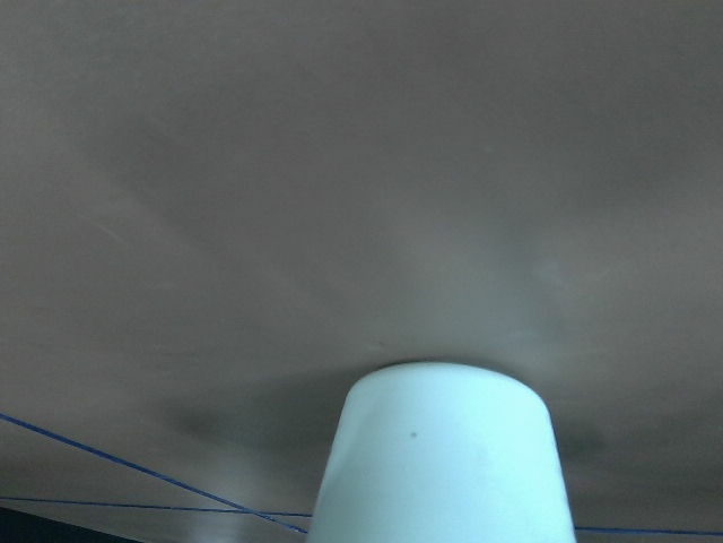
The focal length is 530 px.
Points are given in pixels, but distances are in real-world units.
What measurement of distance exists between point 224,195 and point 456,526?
0.244ft

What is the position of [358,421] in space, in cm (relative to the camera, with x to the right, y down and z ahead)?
(-0.1, 3.6, 12.7)

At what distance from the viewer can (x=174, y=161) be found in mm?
86

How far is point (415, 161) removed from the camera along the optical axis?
0.079 m

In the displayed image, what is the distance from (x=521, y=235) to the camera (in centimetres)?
9.1

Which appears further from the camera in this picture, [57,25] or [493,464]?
[493,464]

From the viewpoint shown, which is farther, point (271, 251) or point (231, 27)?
point (271, 251)

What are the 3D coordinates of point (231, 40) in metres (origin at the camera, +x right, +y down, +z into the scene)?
(-0.017, -0.030, 0.066)

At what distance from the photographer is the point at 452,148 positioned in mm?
77

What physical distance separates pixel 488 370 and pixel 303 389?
0.196 feet

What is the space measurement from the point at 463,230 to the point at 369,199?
0.057ft

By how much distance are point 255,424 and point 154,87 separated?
6.02 inches

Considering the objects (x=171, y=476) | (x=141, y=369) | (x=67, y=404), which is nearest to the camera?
(x=141, y=369)

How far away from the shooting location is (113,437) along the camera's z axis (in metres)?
0.245

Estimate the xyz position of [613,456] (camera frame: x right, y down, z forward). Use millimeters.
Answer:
(88, 63, 183)

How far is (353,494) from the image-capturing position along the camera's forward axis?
111 millimetres

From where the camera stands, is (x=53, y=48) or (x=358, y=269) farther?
(x=358, y=269)

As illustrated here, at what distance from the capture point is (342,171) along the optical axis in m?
0.083

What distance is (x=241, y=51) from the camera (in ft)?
0.221

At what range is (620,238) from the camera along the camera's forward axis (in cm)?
8.8

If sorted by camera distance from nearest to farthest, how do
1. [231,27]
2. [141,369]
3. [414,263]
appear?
1. [231,27]
2. [414,263]
3. [141,369]

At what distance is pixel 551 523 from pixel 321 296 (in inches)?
2.62

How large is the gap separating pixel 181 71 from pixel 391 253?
48mm
